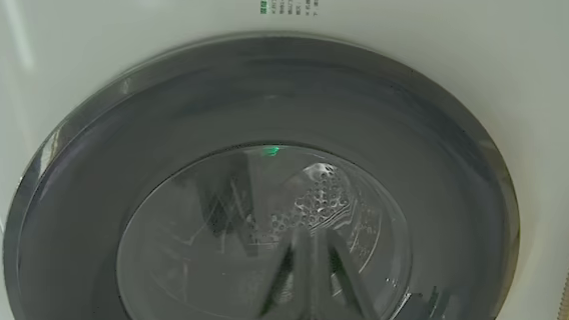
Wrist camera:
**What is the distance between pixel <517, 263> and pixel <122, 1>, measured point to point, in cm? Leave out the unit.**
40.2

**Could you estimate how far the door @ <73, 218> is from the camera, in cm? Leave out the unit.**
39.3

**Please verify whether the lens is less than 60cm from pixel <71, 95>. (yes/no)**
Yes

